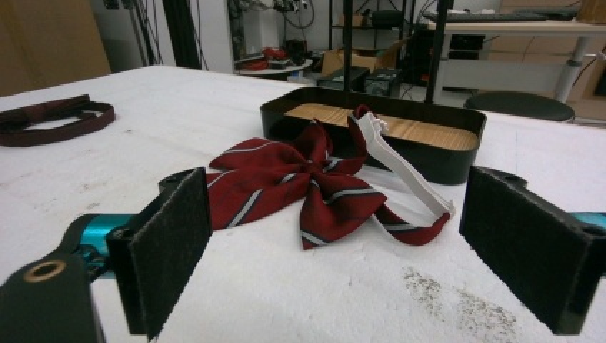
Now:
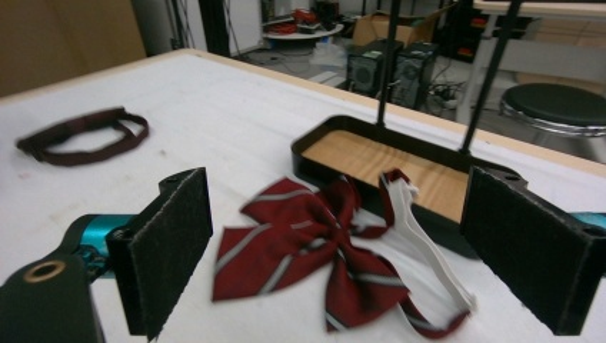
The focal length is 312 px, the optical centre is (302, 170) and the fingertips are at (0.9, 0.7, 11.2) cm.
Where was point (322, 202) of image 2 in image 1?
[292, 147]
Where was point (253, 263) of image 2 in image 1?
[222, 198]
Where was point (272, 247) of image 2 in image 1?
[242, 185]
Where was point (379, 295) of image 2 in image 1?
[355, 206]
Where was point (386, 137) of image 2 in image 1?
[355, 103]
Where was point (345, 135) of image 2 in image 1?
[314, 106]
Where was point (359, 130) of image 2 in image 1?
[328, 101]
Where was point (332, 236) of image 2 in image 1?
[304, 170]
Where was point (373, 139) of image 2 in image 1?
[342, 106]
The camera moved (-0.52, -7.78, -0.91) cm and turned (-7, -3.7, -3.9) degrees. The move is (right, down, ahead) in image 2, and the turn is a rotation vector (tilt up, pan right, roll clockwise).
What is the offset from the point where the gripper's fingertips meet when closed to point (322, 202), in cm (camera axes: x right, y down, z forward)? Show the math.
Same point in image 1: (292, 147)
Lens distortion: small
Corrected for the turn = (292, 147) rotated by (7, 3.7, 3.9) degrees = (315, 108)
Shift in y = 108 - 202 = -94 px
Pixels from centre = 108 - 170 = -62 px
Depth = (focal length × move down - pixels from centre × move ahead) / shift = (312 × (-7.78) - (-62) × (-0.91)) / (-94) = (-2427.36 - 56.42) / (-94) = -2483.78 / (-94) = 26.4 cm
Right of the camera = (x - centre x) × depth / focal length = (322 - 302) × 26.4 / 312 = 1.7 cm
Down from the camera = (y - centre y) × depth / focal length = (202 - 170) × 26.4 / 312 = 2.7 cm
Offset = (right, down, depth) - fingertips = (1.7, 2.7, 26.4) - (0.9, 0.7, 11.2) = (0.8, 2.0, 15.2) cm
Is that point where the fingertips would close? no
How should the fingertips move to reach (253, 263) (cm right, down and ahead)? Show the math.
Same point in image 1: (222, 198)
Lens distortion: small
Corrected for the turn = (222, 198) rotated by (7, 3.7, 3.9) degrees = (243, 155)
Shift in y = 155 - 263 = -108 px
Pixels from centre = 155 - 170 = -15 px
Depth = (focal length × move down - pixels from centre × move ahead) / shift = (312 × (-7.78) - (-15) × (-0.91)) / (-108) = (-2427.36 - 13.65) / (-108) = -2441.01 / (-108) = 22.6 cm
Right of the camera = (x - centre x) × depth / focal length = (253 - 302) × 22.6 / 312 = -3.5 cm
Down from the camera = (y - centre y) × depth / focal length = (263 - 170) × 22.6 / 312 = 6.7 cm
Offset = (right, down, depth) - fingertips = (-3.5, 6.7, 22.6) - (0.9, 0.7, 11.2) = (-4.4, 6.0, 11.4) cm
Is that point where the fingertips would close? no
